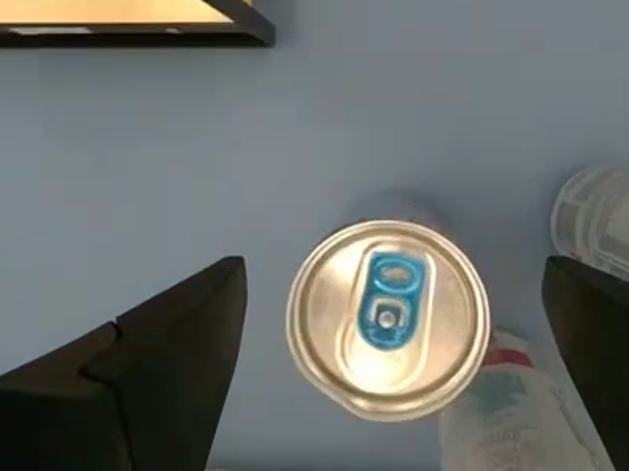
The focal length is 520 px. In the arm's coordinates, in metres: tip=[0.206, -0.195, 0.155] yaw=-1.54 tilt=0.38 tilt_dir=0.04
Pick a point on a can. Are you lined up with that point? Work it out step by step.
Can: pixel (386, 305)
Spot straight below the gripper: (391, 273)
Error right in the picture ≈ -0.001 m
Error up in the picture ≈ -0.008 m
Picture right, in the arm's axes = (cos(yaw), sin(yaw)) = (cos(-1.54), sin(-1.54)) = (0.031, -1.000)
Picture up, in the arm's axes = (-sin(yaw), cos(yaw)) = (1.000, 0.031)
Move = error right × picture right + error up × picture up = -0.001 × (0.031, -1.000) + (-0.008) × (1.000, 0.031) = (-0.008, 0.001) m
New position = tip + move = (0.206, -0.195) + (-0.008, 0.001) = (0.198, -0.194) m
Distance to move = √((-0.008)² + 0.001²) = 0.008 m
Lined up (within 0.02 m)? 0.008 < 0.02, so yes
